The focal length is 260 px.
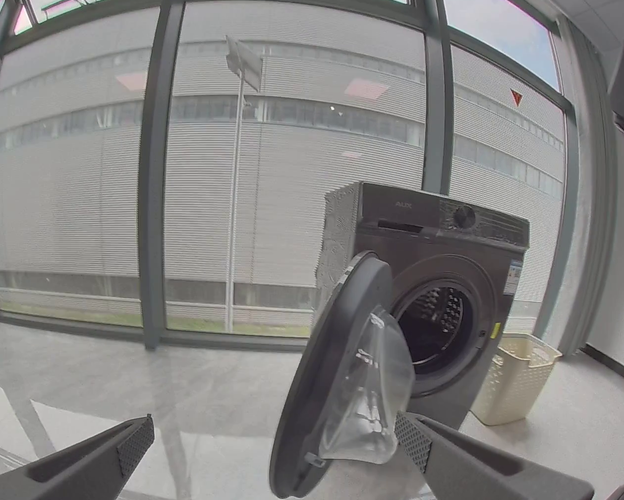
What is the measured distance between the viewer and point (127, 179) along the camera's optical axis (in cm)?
113.7

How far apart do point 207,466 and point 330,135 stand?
4.966 ft

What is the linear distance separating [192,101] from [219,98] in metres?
0.140

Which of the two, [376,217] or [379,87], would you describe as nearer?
[376,217]

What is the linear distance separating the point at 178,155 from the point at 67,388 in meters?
1.238

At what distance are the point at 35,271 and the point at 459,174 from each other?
2668mm

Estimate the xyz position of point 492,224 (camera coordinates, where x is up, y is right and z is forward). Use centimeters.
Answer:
(8.4, 50.6, 66.1)

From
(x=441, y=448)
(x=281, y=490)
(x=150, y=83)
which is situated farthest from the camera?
(x=150, y=83)

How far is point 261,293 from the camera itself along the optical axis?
53.81 inches

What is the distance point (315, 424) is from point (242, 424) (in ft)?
2.374

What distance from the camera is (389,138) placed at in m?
1.383

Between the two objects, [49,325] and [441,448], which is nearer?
[441,448]

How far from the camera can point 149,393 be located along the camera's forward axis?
81.4cm

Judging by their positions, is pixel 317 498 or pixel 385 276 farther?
pixel 317 498

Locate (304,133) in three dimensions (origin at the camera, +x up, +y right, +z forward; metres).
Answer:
(0.600, -0.026, 1.296)

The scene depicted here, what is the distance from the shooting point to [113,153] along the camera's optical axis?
43.38 inches

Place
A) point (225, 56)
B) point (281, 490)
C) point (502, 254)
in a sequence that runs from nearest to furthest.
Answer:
1. point (281, 490)
2. point (502, 254)
3. point (225, 56)

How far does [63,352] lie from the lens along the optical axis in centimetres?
89.3

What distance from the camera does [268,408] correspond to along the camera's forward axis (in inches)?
34.60

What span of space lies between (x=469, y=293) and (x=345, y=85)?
1200 millimetres

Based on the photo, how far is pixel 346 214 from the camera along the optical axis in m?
0.685

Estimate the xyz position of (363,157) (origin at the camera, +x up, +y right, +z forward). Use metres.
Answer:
(0.495, 0.278, 1.370)

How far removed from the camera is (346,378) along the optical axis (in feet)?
0.986
